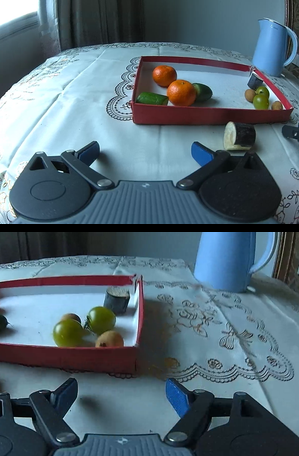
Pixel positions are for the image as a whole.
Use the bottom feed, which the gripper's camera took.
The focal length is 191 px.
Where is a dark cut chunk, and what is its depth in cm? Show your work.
Location: (117, 299)
Edge pixels: (104, 298), (128, 303)
Size in the image = √((128 - 104)² + (303 - 298)²) = 25 px
Actual size ≈ 3.4 cm
Distance = focal length · actual size / size in the image = 191 · 3.4 / 25 = 26.0 cm
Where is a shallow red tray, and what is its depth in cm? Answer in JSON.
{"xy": [35, 356], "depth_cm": 17.2}
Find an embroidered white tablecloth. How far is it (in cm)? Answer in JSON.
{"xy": [225, 332], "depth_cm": 24.2}
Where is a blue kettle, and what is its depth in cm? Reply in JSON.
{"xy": [233, 246], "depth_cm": 33.1}
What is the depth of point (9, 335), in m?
0.228
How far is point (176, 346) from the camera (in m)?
0.221
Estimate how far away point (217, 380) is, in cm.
17.5
